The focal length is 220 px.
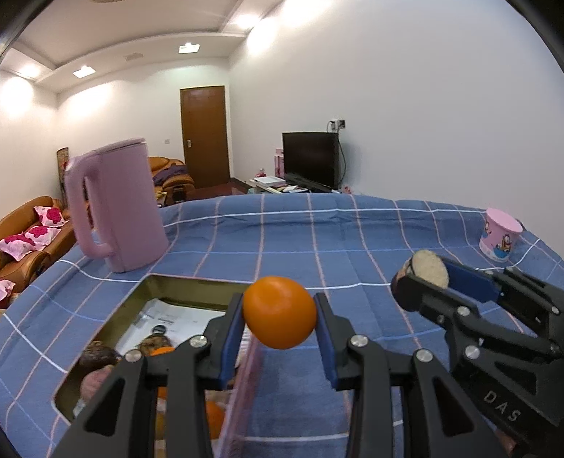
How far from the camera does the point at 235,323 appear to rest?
90 mm

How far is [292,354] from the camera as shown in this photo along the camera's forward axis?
184mm

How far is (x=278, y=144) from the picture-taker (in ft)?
8.464

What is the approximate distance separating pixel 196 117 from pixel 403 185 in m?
3.871

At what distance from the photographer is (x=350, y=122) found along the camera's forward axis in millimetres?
1503

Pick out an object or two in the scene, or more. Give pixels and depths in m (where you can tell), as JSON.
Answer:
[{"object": "pink cartoon cup", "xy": [501, 234]}, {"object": "tall pink jug", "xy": [114, 205], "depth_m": 0.274}, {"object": "pink box", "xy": [245, 379], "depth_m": 0.124}]

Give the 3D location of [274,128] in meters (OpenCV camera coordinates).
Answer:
(-0.095, -1.250, 2.556)

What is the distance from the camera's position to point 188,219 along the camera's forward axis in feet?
1.404

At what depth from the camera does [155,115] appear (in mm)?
3210

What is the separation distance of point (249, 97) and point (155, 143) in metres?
1.921

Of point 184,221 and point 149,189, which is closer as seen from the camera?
point 149,189

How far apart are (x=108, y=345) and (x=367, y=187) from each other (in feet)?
5.418

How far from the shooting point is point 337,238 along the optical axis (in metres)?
0.382

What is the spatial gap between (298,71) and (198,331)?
2.384 metres

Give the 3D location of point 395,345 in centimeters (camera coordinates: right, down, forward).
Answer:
(11.6, 11.6, 18.0)

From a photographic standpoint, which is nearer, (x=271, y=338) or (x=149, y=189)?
(x=271, y=338)

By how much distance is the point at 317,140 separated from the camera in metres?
1.678

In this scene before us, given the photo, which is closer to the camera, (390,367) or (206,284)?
(390,367)
